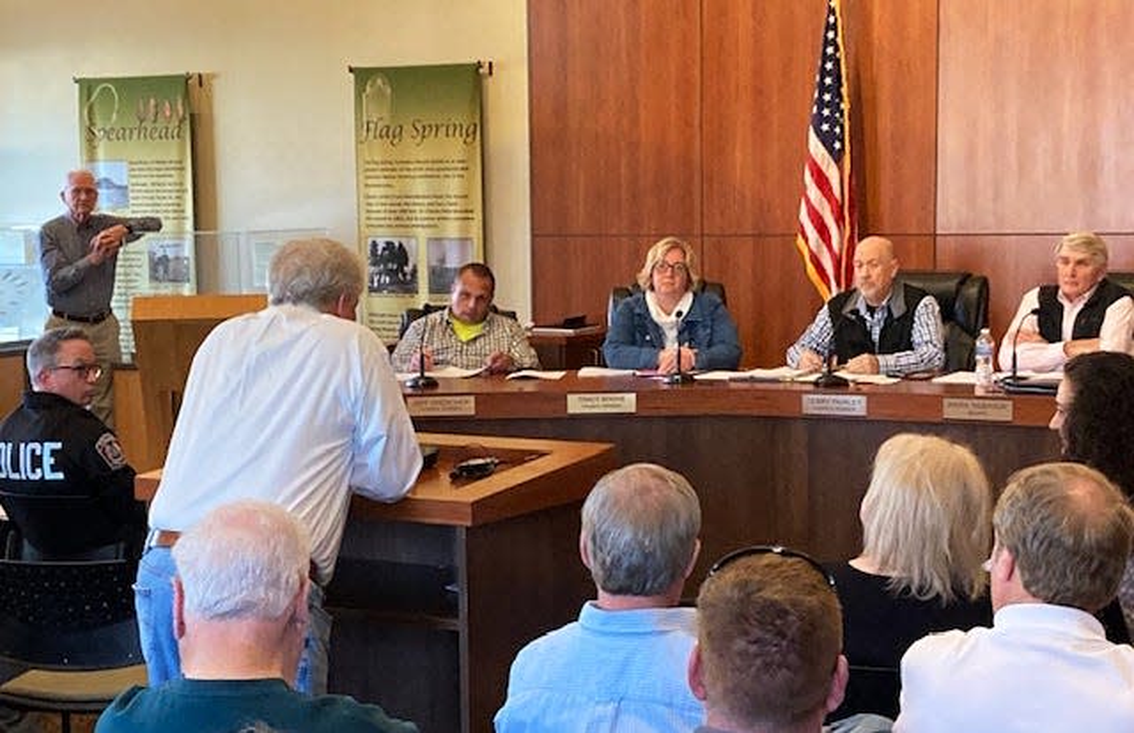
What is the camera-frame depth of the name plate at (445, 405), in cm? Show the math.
Opposite edges: (406, 407), (476, 405)
Actual size across the line of sight ≈ 24.1 cm
Apparent size = √((476 − 406)² + (407 − 405)²) = 70 px
Focal length ≈ 1480 px
Depth = focal length × actual size ÷ apparent size = 1480 × 24.1 ÷ 70 = 509.5 cm
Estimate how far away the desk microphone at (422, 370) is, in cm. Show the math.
Opposite edges: (418, 319), (429, 388)
Actual size across the line of sight ≈ 25.6 cm
Apparent size = √((429 − 418)² + (388 − 319)²) = 70 px
Depth = focal length × actual size ÷ apparent size = 1480 × 25.6 ÷ 70 = 541.3 cm
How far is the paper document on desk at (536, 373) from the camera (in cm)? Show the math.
Opposite edges: (507, 374), (565, 374)
Actual size across the line of sight ≈ 21.8 cm
Apparent size = 565 − 507 = 58 px
Depth = focal length × actual size ÷ apparent size = 1480 × 21.8 ÷ 58 = 556.3 cm
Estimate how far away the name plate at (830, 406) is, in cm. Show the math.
Opposite edges: (801, 404), (867, 406)
Actual size across the line of sight ≈ 22.1 cm
Apparent size = √((867 − 801)² + (406 − 404)²) = 66 px
Depth = focal length × actual size ÷ apparent size = 1480 × 22.1 ÷ 66 = 495.6 cm
